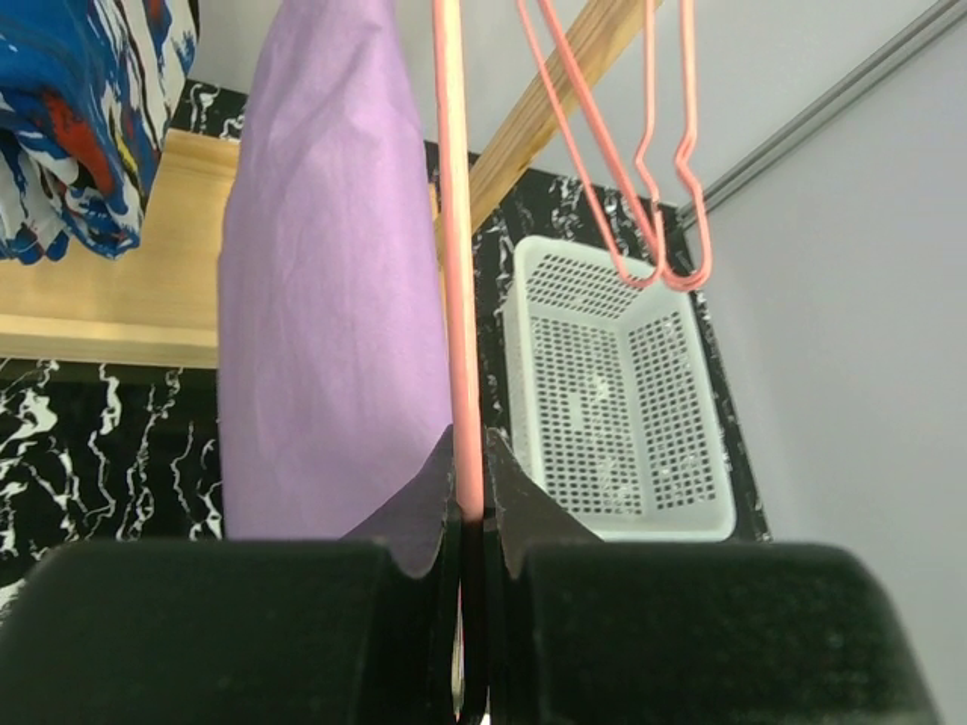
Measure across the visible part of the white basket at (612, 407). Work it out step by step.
Real size ≈ 25.2 cm
Edge pixels: (510, 396), (709, 382)
Size in pixels = √((709 − 510)² + (396 − 382)²) = 199 px
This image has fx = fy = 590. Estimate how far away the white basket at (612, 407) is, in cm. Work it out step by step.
Distance from the camera = focal length × real size / size in pixels = 590 × 25.2 / 199 = 74.7 cm
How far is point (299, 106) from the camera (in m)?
0.20
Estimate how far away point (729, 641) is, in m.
0.03
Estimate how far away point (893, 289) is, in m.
0.74
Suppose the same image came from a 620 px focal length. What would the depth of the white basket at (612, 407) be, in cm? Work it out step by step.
Distance from the camera = focal length × real size / size in pixels = 620 × 25.2 / 199 = 78.5 cm
